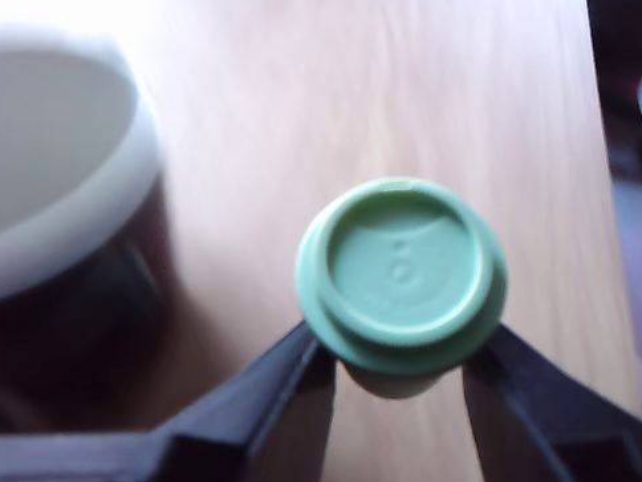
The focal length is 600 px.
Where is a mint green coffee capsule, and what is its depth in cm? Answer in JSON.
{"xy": [401, 267], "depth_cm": 10.0}
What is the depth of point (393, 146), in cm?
26.0
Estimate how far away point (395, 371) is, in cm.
9.2
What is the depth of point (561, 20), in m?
0.341
